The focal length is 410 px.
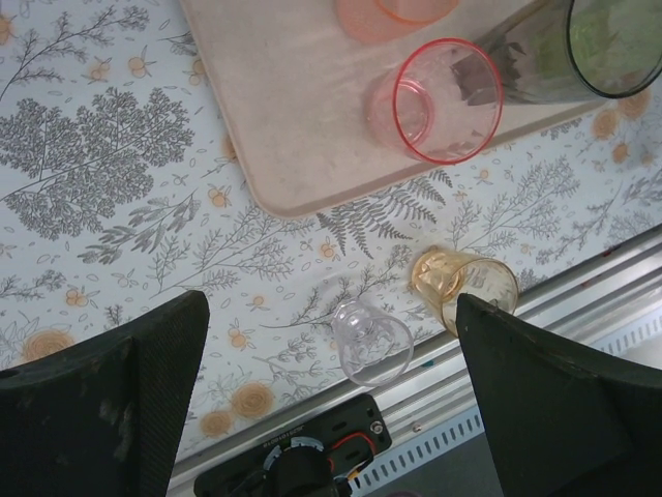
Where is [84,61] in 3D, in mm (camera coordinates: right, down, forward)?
(-184, -142, 304)

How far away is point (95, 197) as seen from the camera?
1.068 ft

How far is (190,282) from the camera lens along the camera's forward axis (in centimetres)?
35.8

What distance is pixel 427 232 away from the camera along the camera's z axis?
0.399 metres

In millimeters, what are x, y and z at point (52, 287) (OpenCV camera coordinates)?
(-228, 31, 333)

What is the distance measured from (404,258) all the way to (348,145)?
123mm

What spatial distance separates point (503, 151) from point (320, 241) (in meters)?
0.203

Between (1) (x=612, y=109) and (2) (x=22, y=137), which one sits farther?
(1) (x=612, y=109)

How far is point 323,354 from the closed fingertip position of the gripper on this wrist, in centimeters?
26.7

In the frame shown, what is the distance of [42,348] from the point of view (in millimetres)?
341

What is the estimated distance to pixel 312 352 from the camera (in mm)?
399

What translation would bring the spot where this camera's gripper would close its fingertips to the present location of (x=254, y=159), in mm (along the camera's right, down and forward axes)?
(-63, -95, 196)

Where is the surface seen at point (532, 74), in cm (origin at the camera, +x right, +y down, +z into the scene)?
(14.2, -12.1, 27.7)

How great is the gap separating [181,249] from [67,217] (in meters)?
0.091

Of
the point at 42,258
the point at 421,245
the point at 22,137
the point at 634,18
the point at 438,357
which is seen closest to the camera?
the point at 634,18

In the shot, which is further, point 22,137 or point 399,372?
point 399,372

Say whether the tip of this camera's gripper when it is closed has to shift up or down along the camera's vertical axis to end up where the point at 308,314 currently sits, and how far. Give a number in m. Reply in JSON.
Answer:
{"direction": "down", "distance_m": 0.043}

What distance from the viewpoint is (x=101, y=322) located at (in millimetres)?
348

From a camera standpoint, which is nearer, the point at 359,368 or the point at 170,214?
the point at 170,214

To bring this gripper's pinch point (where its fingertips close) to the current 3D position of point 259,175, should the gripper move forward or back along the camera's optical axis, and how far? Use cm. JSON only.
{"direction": "forward", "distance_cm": 19.9}

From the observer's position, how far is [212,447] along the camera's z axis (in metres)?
0.400

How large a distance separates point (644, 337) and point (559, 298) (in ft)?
0.483

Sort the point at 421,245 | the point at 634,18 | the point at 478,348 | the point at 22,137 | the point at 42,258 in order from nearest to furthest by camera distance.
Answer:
the point at 478,348 → the point at 634,18 → the point at 22,137 → the point at 42,258 → the point at 421,245

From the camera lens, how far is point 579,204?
1.418 feet

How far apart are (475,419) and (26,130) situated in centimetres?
51.6

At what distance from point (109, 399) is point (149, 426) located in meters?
0.022

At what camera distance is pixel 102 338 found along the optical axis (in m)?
0.097
